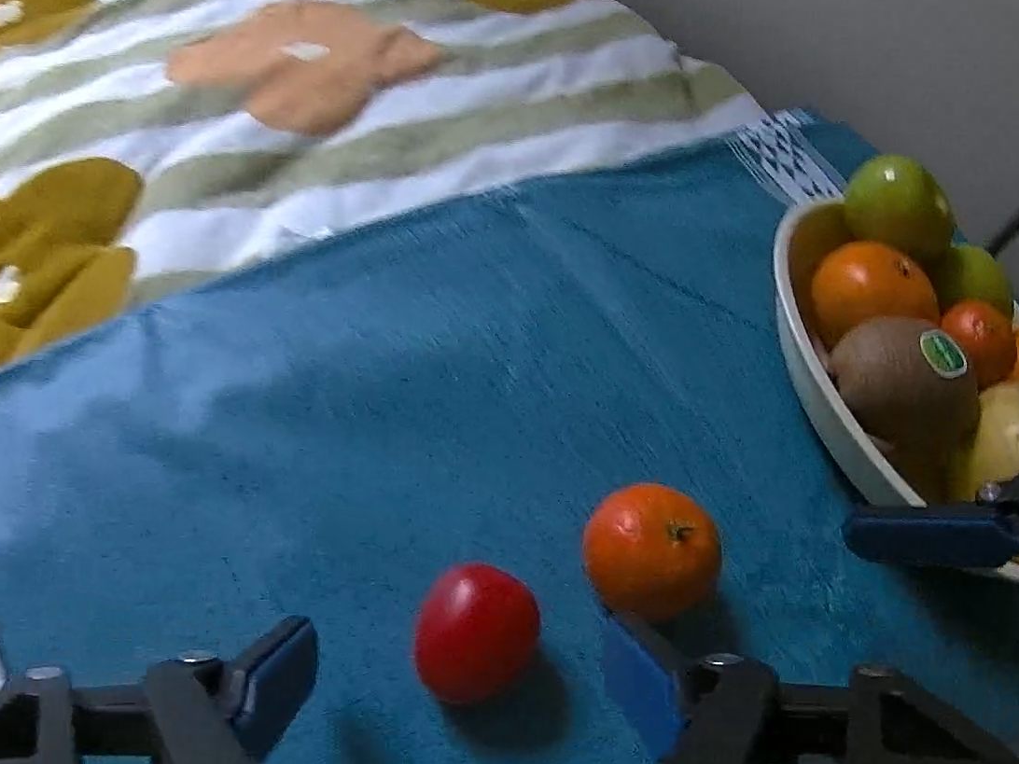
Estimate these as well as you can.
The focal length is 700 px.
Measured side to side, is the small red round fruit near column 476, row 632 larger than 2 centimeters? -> yes
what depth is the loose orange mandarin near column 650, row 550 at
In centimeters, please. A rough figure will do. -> Looking through the camera, the loose orange mandarin near column 650, row 550 is about 18 centimeters away.
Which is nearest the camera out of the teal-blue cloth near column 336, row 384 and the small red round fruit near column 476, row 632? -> In the depth comparison of the teal-blue cloth near column 336, row 384 and the small red round fruit near column 476, row 632, the closer one is the small red round fruit.
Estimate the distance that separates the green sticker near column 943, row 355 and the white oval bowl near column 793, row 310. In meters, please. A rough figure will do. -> The green sticker near column 943, row 355 and the white oval bowl near column 793, row 310 sit about 0.06 meters from each other.
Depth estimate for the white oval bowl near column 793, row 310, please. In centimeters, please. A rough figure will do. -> In camera coordinates, the white oval bowl near column 793, row 310 has a depth of 22 centimeters.
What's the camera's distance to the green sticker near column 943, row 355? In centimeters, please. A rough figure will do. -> The green sticker near column 943, row 355 appears at a camera distance of 19 centimeters.
